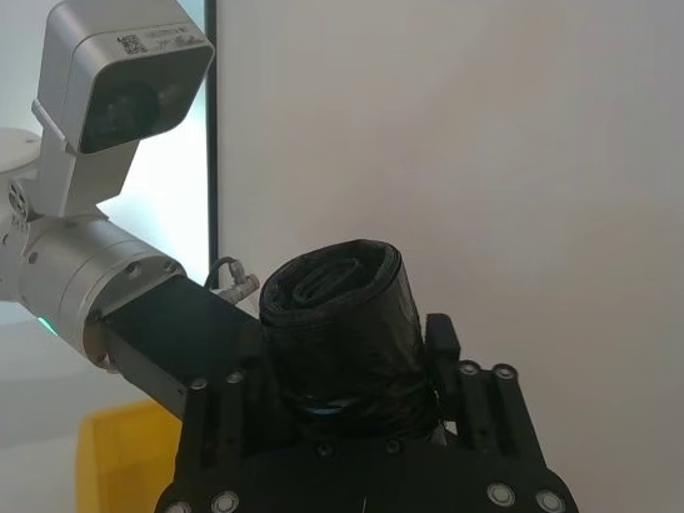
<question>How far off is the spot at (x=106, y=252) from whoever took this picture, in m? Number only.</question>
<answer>0.21</answer>
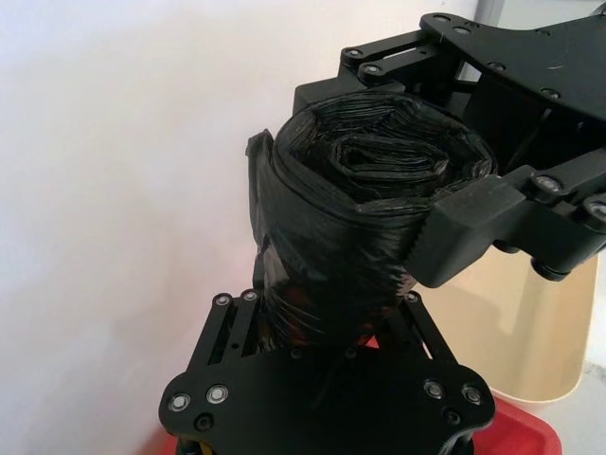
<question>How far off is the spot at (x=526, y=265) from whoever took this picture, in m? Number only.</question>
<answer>0.49</answer>
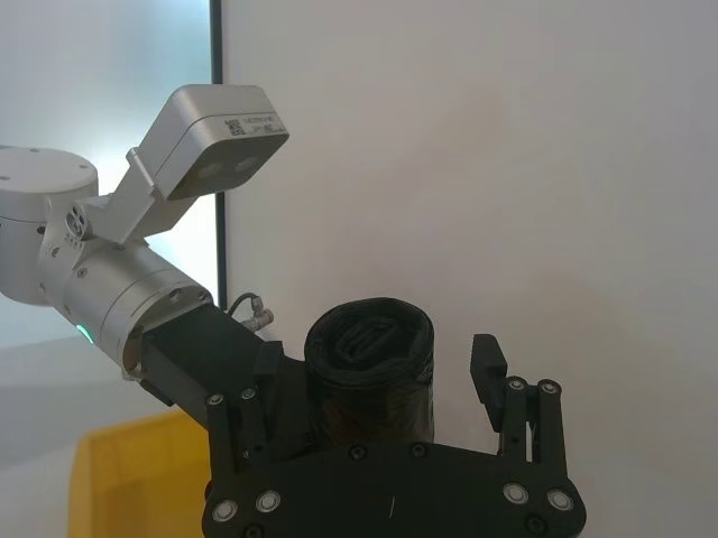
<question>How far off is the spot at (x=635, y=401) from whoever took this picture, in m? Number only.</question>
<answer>0.26</answer>
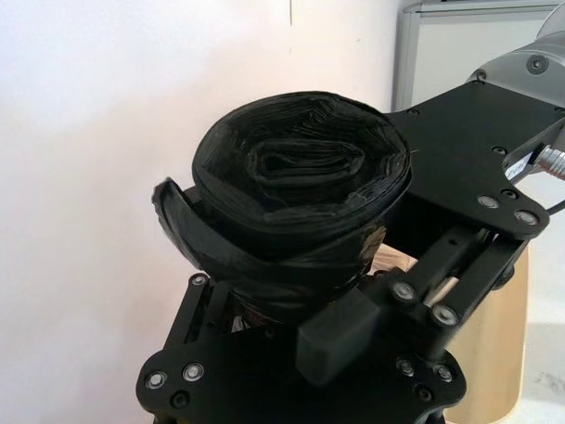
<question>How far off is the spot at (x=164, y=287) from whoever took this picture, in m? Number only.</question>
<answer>0.29</answer>
